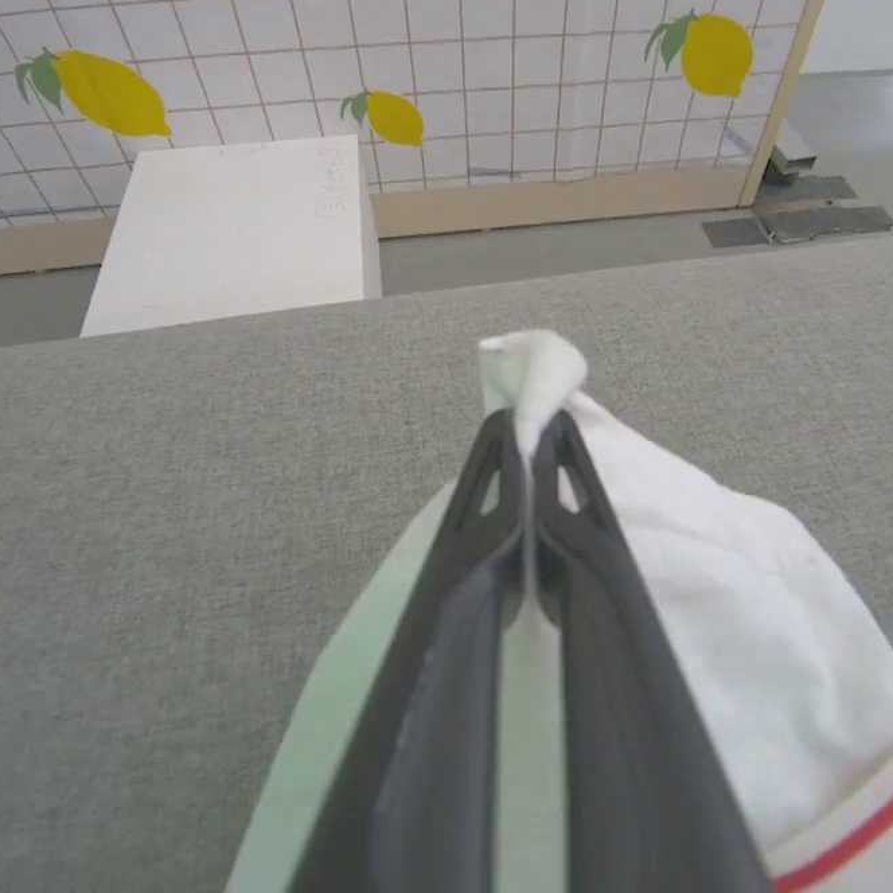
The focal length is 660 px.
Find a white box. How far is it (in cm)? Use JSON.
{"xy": [242, 238], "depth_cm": 58.4}
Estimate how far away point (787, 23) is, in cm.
65.6
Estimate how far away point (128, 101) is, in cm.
61.7
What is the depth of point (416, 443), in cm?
20.0
